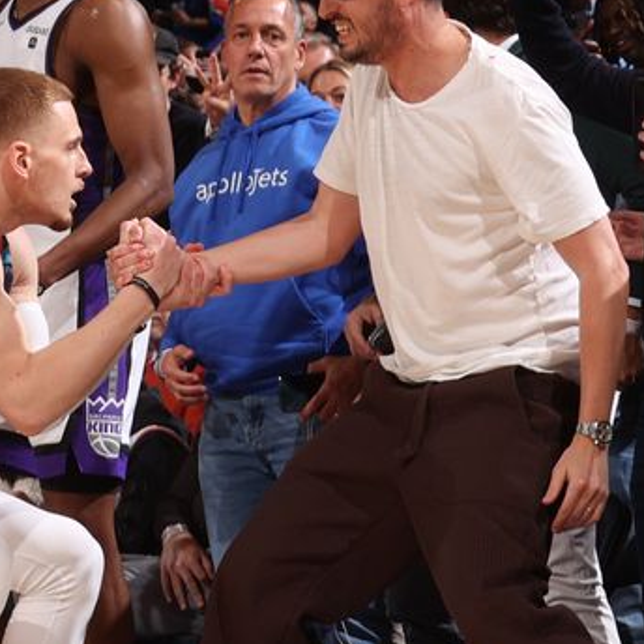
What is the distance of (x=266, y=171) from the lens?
17.9 feet

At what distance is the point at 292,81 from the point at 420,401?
4.91 feet

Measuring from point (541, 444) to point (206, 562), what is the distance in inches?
76.9

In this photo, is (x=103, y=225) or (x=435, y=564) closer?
(x=435, y=564)

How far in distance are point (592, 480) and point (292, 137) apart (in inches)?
63.9

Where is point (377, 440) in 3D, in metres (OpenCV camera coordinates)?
(0.10, 0.22, 4.30)

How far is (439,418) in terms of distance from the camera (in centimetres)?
424

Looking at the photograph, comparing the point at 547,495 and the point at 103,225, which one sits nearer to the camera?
the point at 547,495

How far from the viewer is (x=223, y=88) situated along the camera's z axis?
6713mm

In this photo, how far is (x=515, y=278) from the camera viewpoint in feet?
14.2

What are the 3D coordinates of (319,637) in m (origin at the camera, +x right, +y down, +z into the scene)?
(-0.01, 0.83, 5.96)

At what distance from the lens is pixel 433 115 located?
4.34m

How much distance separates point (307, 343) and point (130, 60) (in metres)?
0.79

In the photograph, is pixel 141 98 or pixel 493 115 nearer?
pixel 493 115

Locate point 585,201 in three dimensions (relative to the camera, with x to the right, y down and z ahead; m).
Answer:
(0.48, -0.22, 4.16)

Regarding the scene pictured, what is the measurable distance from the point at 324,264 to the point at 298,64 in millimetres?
1637

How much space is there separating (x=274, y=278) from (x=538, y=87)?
0.67 metres

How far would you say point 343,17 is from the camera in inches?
173

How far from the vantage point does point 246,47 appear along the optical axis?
5.49m

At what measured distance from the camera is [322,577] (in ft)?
14.0

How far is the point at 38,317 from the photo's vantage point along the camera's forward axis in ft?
15.8
